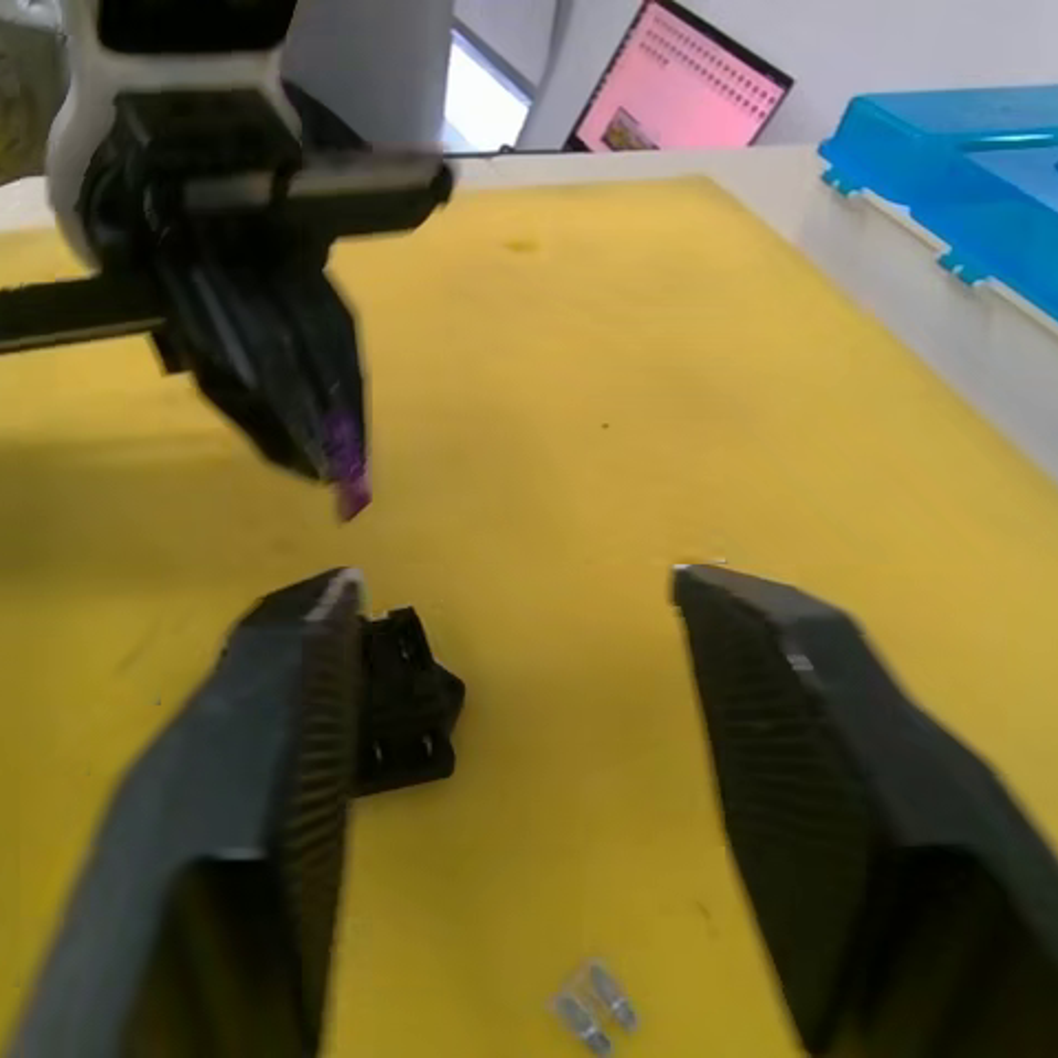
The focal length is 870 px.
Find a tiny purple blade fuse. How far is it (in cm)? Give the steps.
Pixel: (347, 463)
Endpoints: (338, 410), (355, 515)
Span in pixels = sqrt((355 - 338)**2 + (515 - 410)**2) = 106 px
Physical span ~ 2.1 cm
Depth = focal length * physical span / span in pixels = 870 * 2.1 / 106 = 17.2 cm
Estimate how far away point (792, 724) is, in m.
0.07
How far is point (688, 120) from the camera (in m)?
1.05
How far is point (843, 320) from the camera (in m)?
0.49
